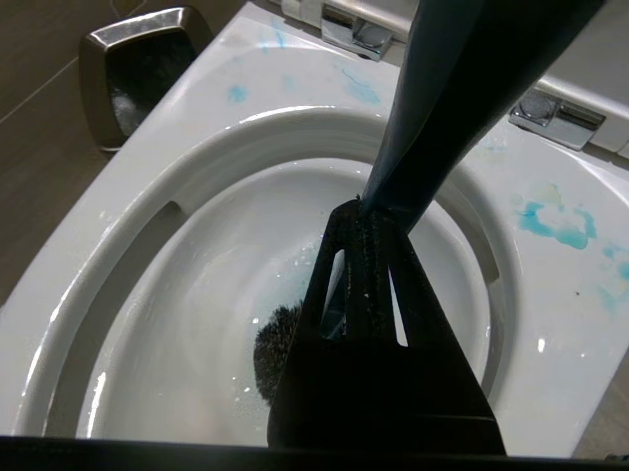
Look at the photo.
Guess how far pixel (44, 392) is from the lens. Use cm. Roughly 27.6 centimeters
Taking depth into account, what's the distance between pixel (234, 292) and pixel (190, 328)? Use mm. Roughly 54 millimeters
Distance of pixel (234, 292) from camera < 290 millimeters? No
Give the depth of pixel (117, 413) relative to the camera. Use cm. Roughly 34.2 centimeters
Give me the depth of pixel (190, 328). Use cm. Roughly 40.4 centimeters
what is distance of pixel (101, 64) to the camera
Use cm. Roughly 55.9 centimeters
